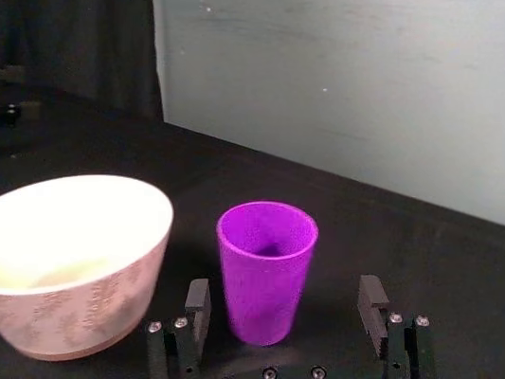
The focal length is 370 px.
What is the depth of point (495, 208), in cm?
68.7
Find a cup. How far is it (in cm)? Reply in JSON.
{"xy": [266, 270], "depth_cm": 22.0}
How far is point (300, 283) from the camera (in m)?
0.243
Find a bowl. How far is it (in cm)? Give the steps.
Position in the image: (62, 256)
Edges: (64, 177), (64, 360)
Apparent size = 360 - 177 = 183 px
True size ≈ 13.1 cm
Depth = focal length · true size / apparent size = 370 · 13.1 / 183 = 26.5 cm
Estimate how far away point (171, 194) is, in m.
0.437
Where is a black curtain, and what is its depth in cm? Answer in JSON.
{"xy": [52, 9], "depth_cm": 83.8}
